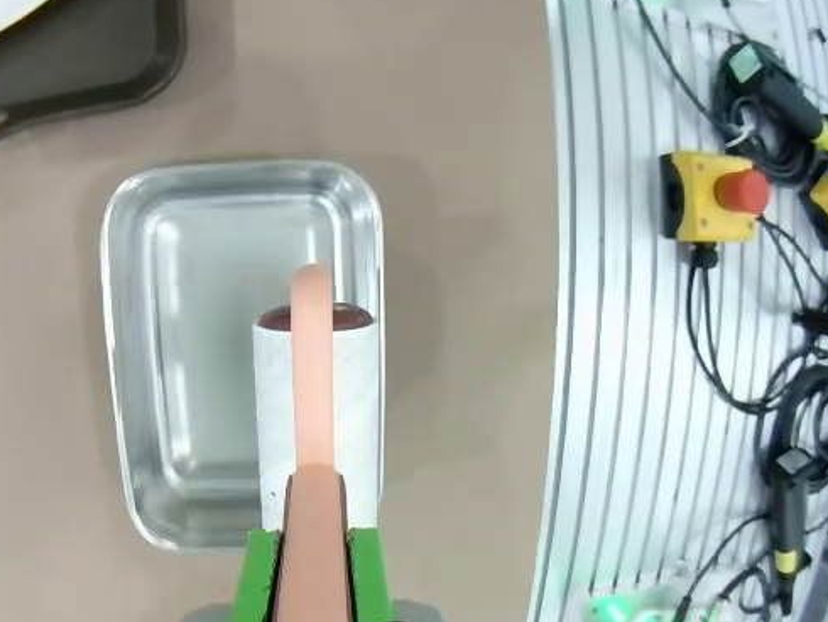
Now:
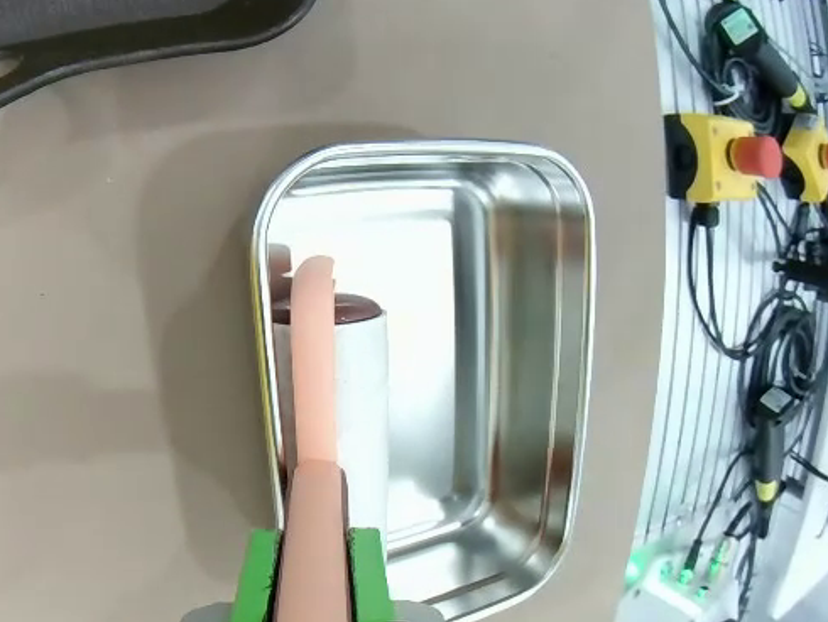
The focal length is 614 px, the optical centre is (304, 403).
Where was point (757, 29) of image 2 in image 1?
[763, 65]
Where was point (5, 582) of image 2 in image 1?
out of view
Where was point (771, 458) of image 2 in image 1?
[788, 525]
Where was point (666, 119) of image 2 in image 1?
[661, 158]
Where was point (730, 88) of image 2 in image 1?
[739, 128]
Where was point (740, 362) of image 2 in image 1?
[758, 418]
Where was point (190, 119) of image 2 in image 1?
[115, 152]
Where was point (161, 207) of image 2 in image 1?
[93, 210]
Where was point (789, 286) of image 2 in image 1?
[823, 343]
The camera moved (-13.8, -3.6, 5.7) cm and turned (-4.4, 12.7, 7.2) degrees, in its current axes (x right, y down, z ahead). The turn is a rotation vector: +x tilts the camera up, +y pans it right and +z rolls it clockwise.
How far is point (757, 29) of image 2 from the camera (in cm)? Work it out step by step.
In image 1: (763, 65)
Lens distortion: too large to triangulate
Estimated depth ~ 38.1 cm
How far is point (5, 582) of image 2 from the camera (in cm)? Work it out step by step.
In image 1: out of view, so can't triangulate
Estimated depth ~ 22.6 cm
